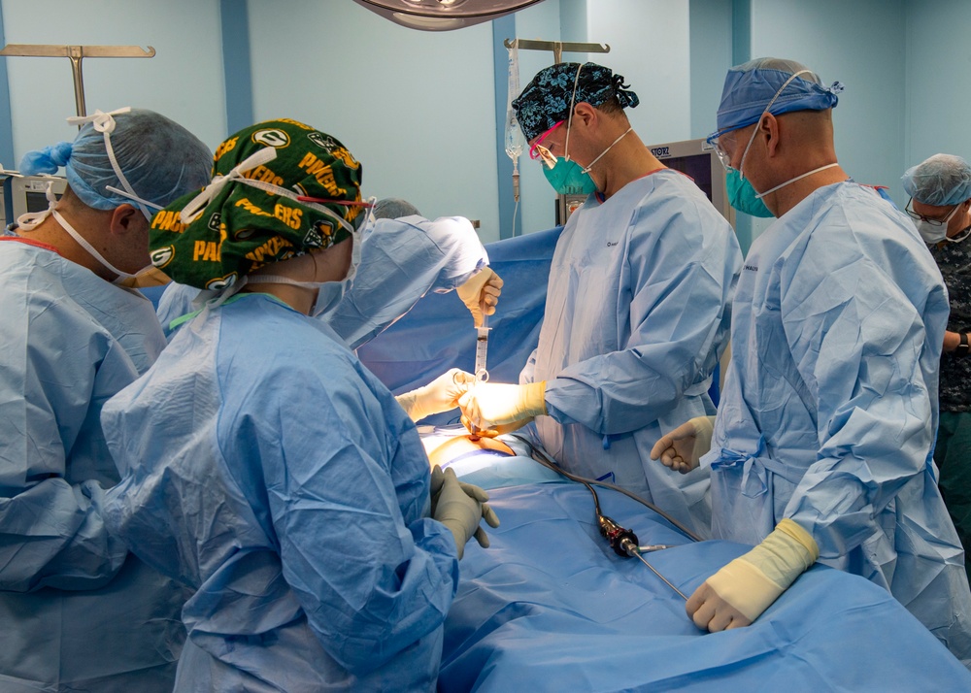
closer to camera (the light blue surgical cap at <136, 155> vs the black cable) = the light blue surgical cap
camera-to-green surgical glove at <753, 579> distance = 1.50 metres
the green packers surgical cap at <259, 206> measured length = 0.28 metres
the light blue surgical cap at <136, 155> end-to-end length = 0.31 metres
